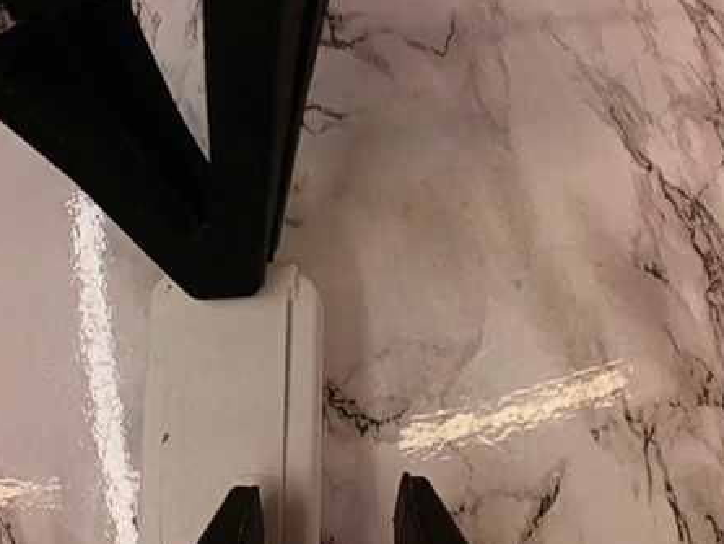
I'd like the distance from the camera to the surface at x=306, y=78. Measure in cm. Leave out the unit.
9.5
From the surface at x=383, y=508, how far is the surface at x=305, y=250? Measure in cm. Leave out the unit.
6.3
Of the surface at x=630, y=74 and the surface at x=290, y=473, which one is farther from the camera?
surface at x=630, y=74
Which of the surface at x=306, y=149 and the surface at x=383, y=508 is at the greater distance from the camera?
surface at x=306, y=149
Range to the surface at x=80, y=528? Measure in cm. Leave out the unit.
11.6
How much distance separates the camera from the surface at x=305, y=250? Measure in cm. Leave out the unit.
13.5
